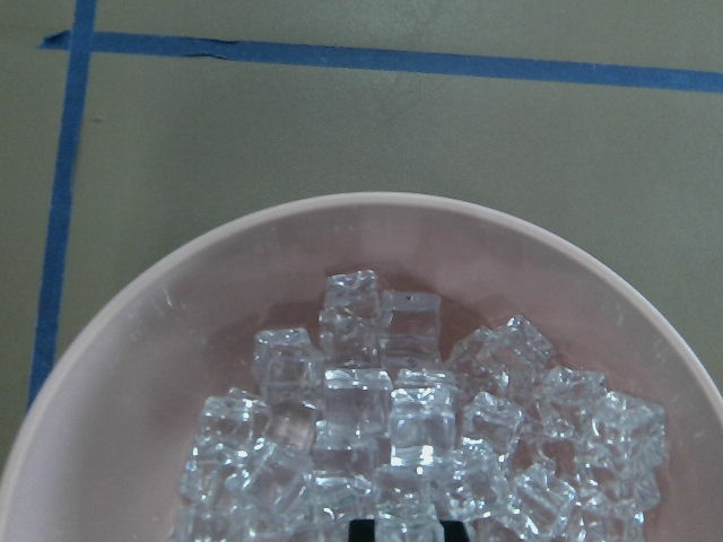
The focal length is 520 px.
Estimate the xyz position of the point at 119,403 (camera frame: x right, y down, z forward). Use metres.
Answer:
(-0.075, 0.041, 0.161)

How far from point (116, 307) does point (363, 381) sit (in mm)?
91

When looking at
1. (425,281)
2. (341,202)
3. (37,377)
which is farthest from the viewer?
(37,377)

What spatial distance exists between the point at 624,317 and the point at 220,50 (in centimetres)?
20.9

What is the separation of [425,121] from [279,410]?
0.479ft

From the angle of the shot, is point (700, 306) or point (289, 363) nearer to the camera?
point (289, 363)

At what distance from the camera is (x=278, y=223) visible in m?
0.145

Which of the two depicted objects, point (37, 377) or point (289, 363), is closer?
point (289, 363)

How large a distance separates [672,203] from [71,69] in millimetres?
290

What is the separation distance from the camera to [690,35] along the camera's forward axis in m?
0.253

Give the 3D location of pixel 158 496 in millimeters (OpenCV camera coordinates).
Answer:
(-75, 84, 193)

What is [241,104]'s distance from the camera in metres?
0.245

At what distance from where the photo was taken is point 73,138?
0.796 ft

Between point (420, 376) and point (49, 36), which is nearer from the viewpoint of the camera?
point (420, 376)

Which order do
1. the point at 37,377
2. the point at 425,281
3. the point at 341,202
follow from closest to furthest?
the point at 341,202 → the point at 425,281 → the point at 37,377

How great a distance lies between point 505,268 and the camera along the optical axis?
0.164 meters

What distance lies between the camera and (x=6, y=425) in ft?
0.760

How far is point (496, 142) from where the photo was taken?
246 mm

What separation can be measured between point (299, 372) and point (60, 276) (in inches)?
4.88

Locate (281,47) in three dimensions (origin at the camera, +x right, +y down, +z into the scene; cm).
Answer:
(-3.8, -10.5, 24.8)

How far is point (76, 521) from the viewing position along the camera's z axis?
0.516ft

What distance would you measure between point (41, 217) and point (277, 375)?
13.6cm

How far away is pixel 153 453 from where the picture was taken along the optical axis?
18.7 centimetres
